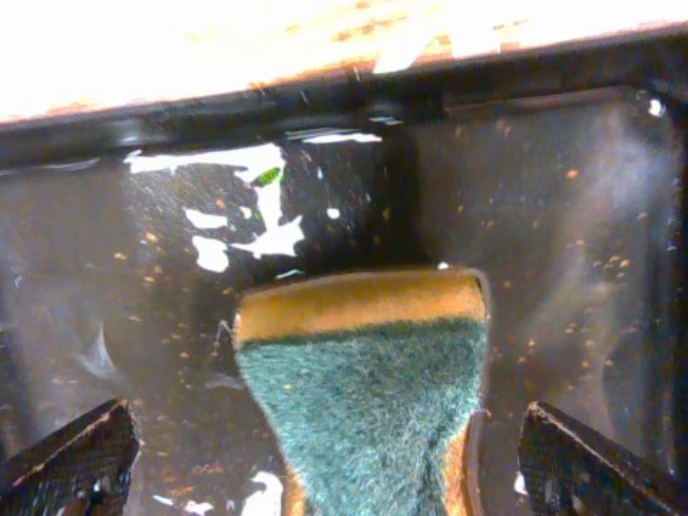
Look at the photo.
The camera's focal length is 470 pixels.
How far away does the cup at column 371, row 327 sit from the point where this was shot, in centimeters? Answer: No cup in view.
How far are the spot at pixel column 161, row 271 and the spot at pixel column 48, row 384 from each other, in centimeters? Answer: 4.8 cm.
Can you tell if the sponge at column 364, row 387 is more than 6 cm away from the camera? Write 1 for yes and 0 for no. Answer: 1
